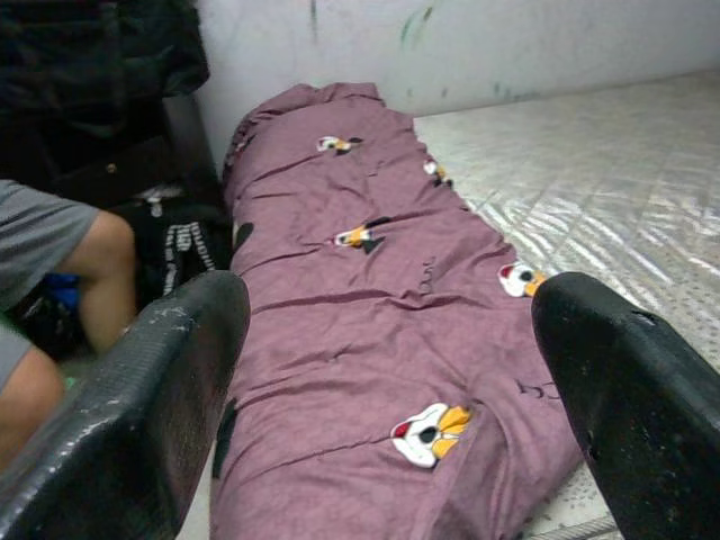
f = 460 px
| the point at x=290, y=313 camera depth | 659 mm |
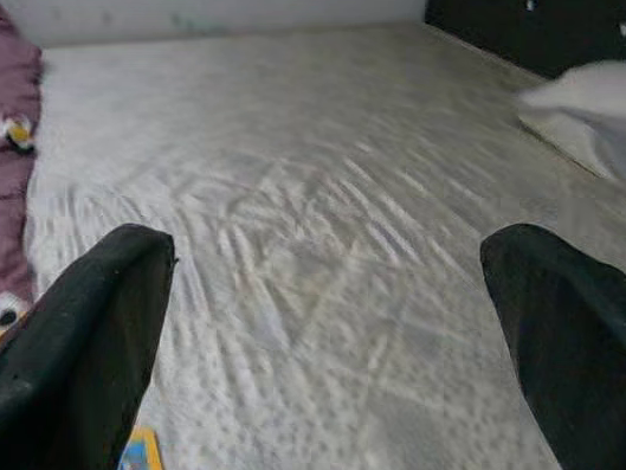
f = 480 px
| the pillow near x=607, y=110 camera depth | 838 mm |
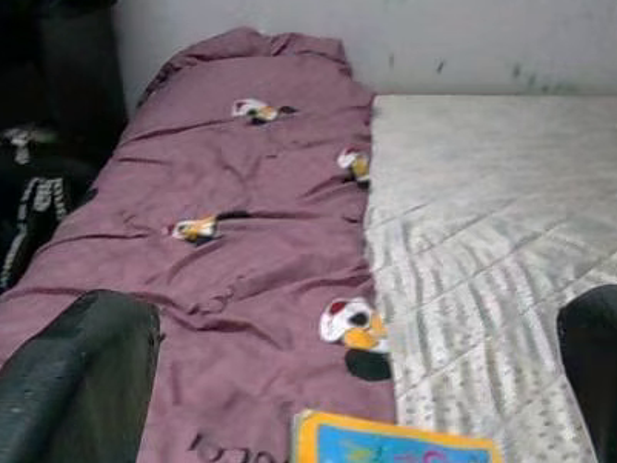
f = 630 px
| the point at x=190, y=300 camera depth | 700 mm |
